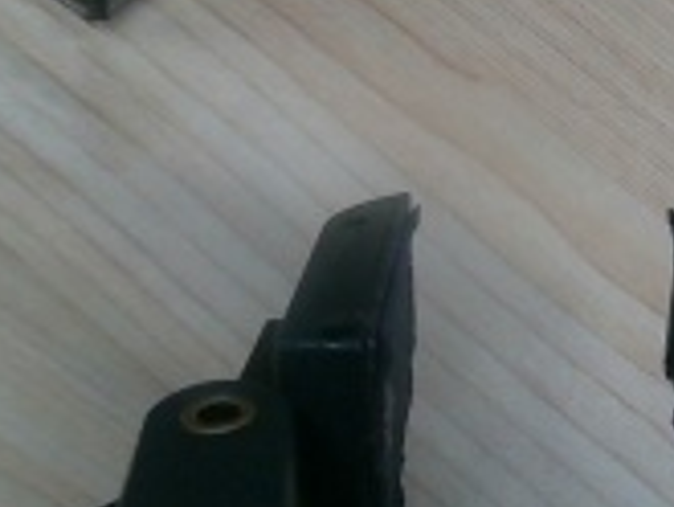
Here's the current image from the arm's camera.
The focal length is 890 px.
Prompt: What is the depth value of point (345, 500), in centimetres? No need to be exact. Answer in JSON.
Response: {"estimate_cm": 8}

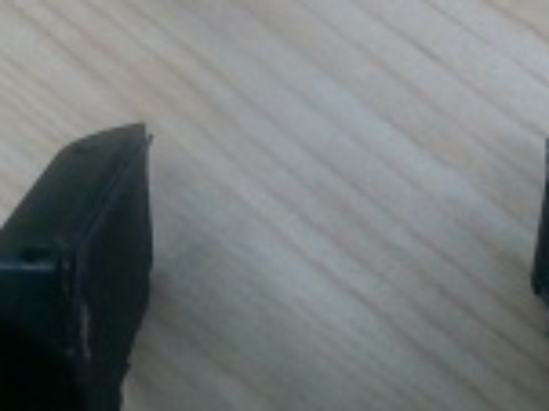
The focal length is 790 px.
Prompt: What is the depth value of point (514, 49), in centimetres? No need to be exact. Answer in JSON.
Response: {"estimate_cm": 13}

